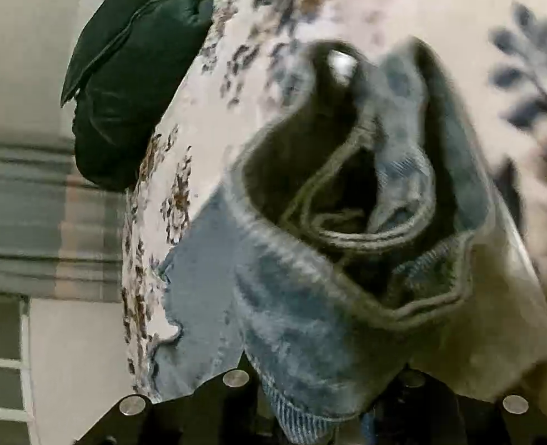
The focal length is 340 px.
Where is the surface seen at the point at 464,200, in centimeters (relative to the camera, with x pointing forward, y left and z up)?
(12.5, -7.8, 0.9)

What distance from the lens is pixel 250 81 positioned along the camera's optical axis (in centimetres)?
43.8

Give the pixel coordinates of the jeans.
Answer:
(342,270)

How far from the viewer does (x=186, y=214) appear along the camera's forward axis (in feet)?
2.003

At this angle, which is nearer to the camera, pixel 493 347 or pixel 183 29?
pixel 493 347

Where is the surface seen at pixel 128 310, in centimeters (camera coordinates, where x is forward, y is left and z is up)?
(120.7, 56.8, -33.1)

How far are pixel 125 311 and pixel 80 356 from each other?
0.408m

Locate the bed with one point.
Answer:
(155, 315)

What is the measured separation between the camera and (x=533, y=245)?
12.2cm

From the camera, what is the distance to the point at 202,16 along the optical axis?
0.705m

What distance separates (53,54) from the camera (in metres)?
1.262

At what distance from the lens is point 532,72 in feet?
0.407

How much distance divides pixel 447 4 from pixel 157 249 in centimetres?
77.3

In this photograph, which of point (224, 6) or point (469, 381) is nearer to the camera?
point (469, 381)

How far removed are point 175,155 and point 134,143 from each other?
0.350 m

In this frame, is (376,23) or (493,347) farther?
(376,23)

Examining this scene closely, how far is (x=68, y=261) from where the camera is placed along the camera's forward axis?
1465 mm

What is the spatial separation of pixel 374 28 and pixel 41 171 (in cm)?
196.3

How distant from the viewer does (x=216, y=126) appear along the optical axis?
53.0 cm
